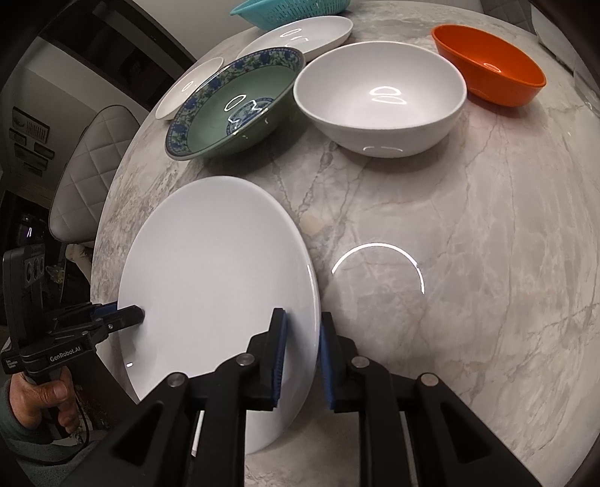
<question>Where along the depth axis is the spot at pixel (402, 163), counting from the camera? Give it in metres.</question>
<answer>0.135 metres</answer>
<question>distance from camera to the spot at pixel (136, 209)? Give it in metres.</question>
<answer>0.262 metres</answer>
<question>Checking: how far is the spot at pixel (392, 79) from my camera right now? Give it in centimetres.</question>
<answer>14.3 centimetres</answer>
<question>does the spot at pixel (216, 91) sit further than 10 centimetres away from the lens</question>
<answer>yes</answer>
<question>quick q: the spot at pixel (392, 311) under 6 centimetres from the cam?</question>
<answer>no</answer>
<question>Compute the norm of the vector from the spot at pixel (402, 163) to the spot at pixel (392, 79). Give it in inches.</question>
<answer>3.6 inches</answer>
